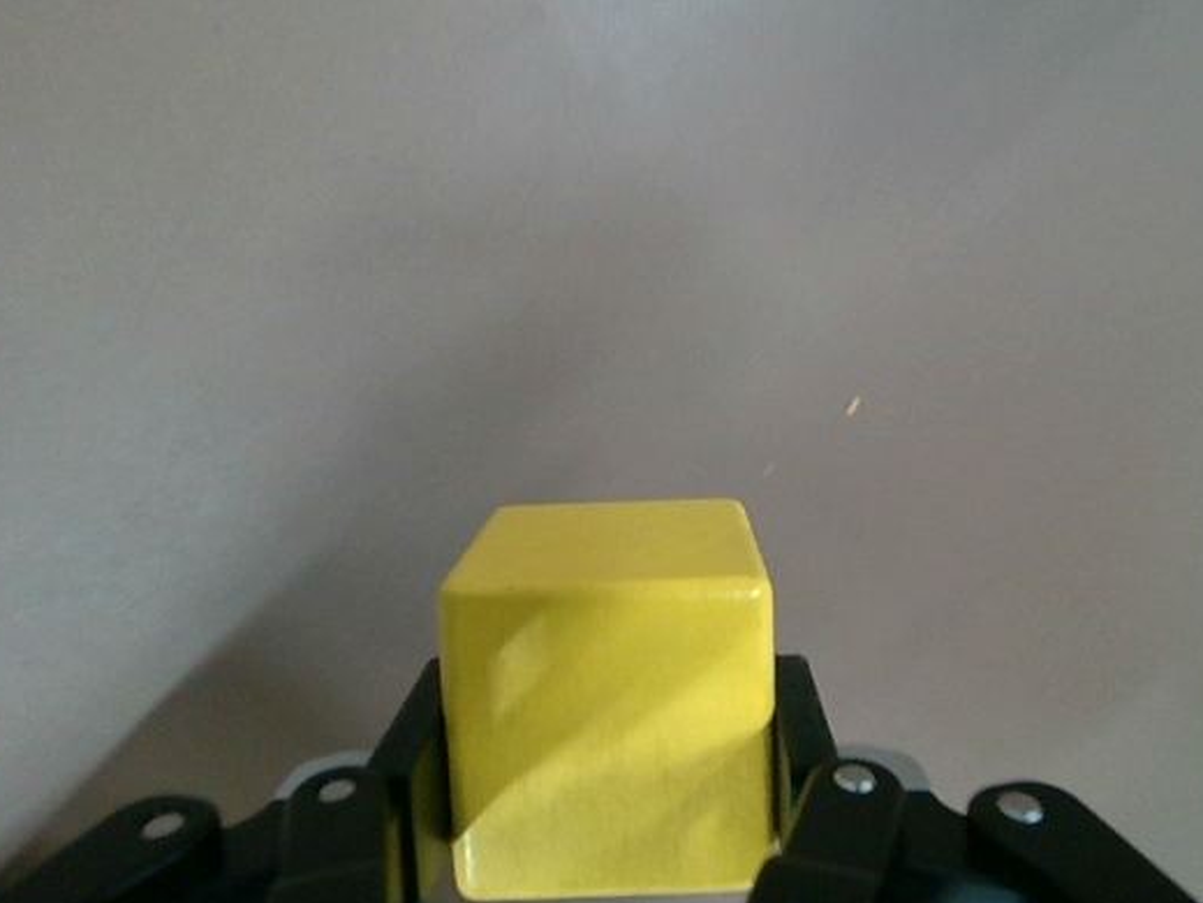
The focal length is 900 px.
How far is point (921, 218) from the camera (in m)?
0.365
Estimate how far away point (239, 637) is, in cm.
37.5
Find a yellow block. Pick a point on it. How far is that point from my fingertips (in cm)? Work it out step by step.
Where the fingertips would meet: at (617, 698), depth ≈ 16.4 cm
Yellow block: at (607, 628), depth ≈ 13.7 cm
Forward = object depth - fingertip depth = 13.7 - 16.4 = -2.7 cm
Right of the fingertips ≈ 0.0 cm
Down from the fingertips ≈ -2.0 cm
Total distance = sqrt(forward^2 + right^2 + down^2) = sqrt((-2.7)^2 + 0.0^2 + (-2.0)^2) = 3.4 cm
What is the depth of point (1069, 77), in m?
0.357
